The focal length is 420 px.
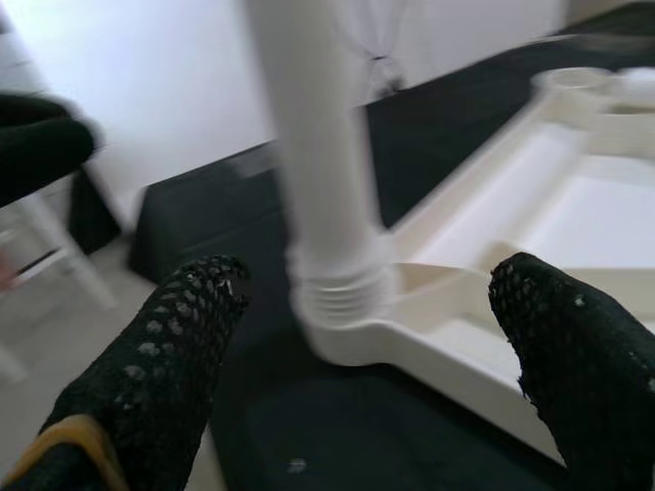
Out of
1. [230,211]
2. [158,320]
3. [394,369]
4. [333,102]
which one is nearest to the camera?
[158,320]

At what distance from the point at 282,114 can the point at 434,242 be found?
15.8 centimetres

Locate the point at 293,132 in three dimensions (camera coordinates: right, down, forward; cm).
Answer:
(-1.3, -3.9, 15.4)

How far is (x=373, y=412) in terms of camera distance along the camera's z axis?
0.198 meters

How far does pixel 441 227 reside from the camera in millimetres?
284

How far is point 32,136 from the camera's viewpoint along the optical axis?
144mm

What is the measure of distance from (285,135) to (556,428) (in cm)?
12.3

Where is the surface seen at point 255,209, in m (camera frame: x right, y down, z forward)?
(-0.065, -0.026, 0.364)

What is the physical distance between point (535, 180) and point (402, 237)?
126 millimetres

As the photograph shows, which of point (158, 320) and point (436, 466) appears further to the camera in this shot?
point (436, 466)

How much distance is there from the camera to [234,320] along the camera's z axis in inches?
3.62

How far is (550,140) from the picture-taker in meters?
0.344

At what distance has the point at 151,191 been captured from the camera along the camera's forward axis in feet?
1.386

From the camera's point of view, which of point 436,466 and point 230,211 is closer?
point 436,466

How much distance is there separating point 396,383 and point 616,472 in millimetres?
151

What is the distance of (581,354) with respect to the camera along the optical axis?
0.069 m

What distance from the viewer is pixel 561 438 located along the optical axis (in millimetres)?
74

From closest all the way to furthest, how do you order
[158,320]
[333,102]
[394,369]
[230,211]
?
[158,320], [333,102], [394,369], [230,211]

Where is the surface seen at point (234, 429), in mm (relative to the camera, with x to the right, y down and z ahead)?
(-46, 93, 203)

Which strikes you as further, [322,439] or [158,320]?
[322,439]

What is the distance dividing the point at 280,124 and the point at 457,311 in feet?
0.425

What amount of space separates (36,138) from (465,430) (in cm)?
20.6

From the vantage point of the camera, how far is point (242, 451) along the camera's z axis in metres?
0.194
